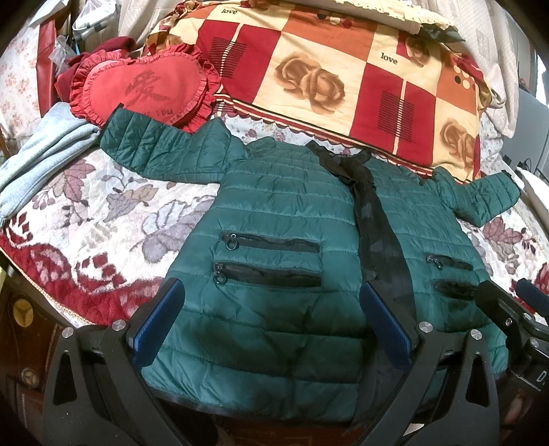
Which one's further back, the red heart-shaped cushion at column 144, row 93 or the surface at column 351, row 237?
The red heart-shaped cushion at column 144, row 93.
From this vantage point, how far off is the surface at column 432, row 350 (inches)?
~1.9 inches.
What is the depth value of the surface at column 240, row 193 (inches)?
~11.6 inches.
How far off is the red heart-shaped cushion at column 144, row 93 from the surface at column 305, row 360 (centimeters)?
~62.2 centimeters.
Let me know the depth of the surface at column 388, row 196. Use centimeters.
~32.5 centimeters.
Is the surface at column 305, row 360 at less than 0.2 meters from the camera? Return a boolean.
True
